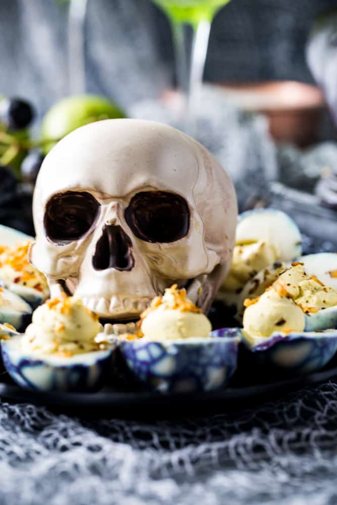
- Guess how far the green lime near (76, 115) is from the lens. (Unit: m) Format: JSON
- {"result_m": 0.821}
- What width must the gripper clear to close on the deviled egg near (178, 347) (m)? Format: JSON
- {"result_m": 0.045}
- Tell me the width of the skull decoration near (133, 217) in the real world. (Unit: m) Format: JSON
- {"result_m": 0.088}
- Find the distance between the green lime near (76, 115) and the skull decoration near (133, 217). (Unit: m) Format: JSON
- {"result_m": 0.350}
